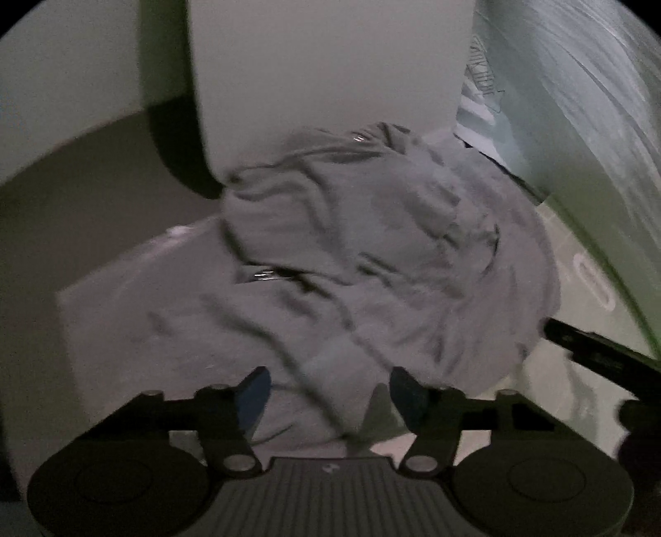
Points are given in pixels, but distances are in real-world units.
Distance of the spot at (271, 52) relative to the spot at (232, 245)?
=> 0.193m.
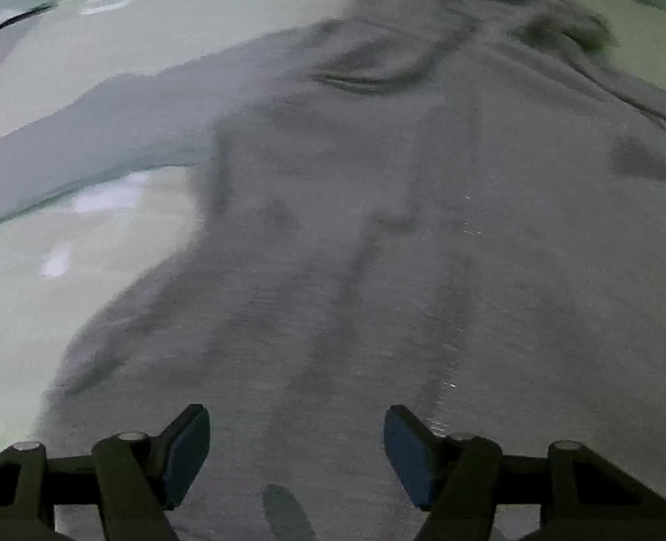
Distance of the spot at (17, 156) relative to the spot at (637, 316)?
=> 0.476m.
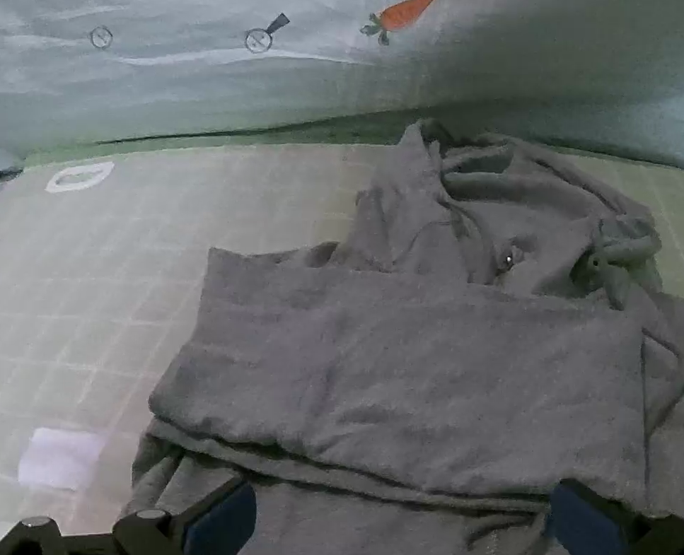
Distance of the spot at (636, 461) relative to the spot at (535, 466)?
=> 0.047m.
